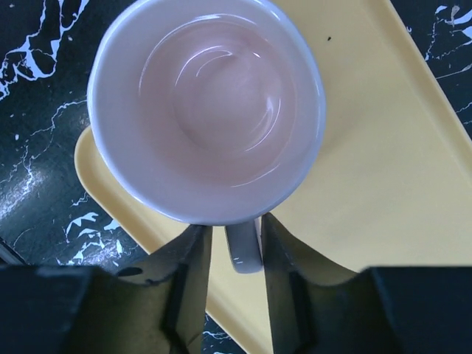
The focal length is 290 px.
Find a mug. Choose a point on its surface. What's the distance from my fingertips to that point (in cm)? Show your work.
Where the fingertips would meet: at (235, 217), depth ≈ 14.9 cm
Mug: at (207, 102), depth ≈ 16.4 cm
Forward = object depth - fingertip depth = 16.4 - 14.9 = 1.5 cm
Right of the fingertips ≈ -1.6 cm
Down from the fingertips ≈ -6.3 cm
Distance = √(forward² + right² + down²) = √(1.5² + (-1.6)² + (-6.3)²) = 6.7 cm
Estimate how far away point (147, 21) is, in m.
0.104
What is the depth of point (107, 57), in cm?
10.2
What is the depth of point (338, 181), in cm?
20.1
